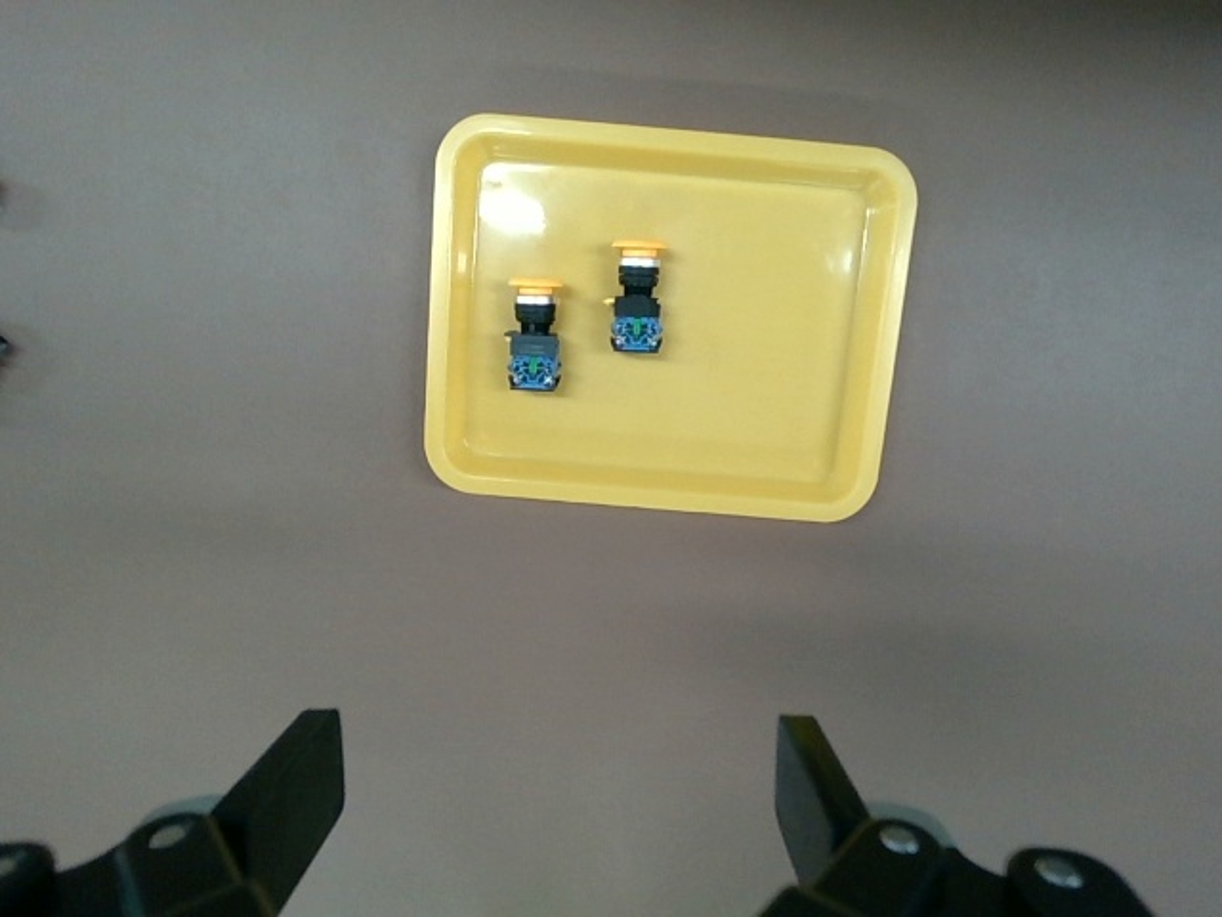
- width of the yellow tray (centimeters): 33.5
- the yellow tray depth (from camera) (centimeters): 56.2
